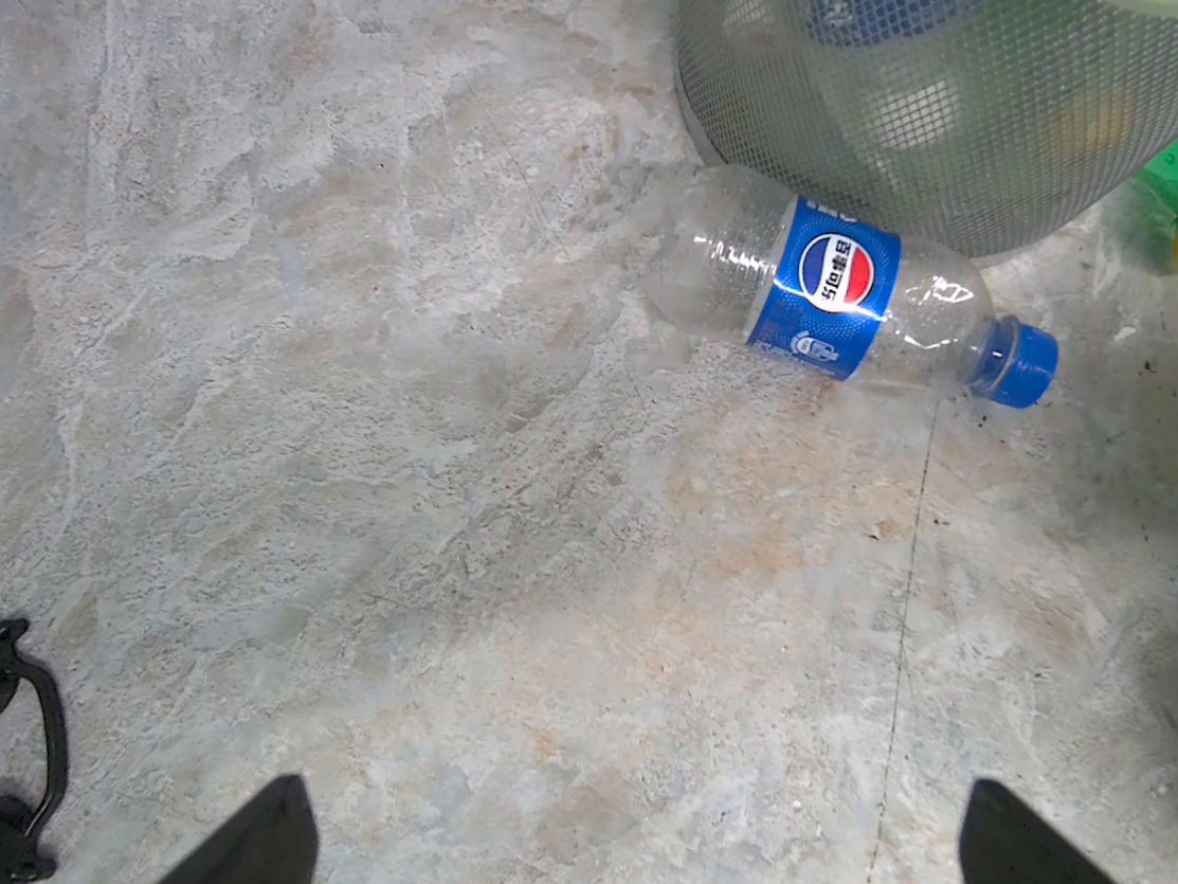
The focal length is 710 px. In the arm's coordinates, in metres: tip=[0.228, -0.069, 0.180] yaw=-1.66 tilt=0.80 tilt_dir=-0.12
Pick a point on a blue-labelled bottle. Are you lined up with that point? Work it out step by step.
Blue-labelled bottle: pixel (834, 290)
Where the gripper would land if lowered vertically: (616, 722)
Error right in the image: about 0.078 m
Error up in the image: about 0.136 m
Image right, in the arm's axes = (cos(yaw), sin(yaw)) = (cos(-1.66), sin(-1.66)) = (-0.089, -0.996)
Image up, in the arm's axes = (-sin(yaw), cos(yaw)) = (0.996, -0.089)
Move = error right * image right + error up * image up = 0.078 * (-0.089, -0.996) + 0.136 * (0.996, -0.089) = (0.129, -0.090) m
Goal = tip + move = (0.228, -0.069) + (0.129, -0.090) = (0.357, -0.159) m
Distance to move = sqrt(0.129^2 + (-0.090)^2) = 0.157 m
Lined up (within 0.02 m)? 0.157 >= 0.02, so no
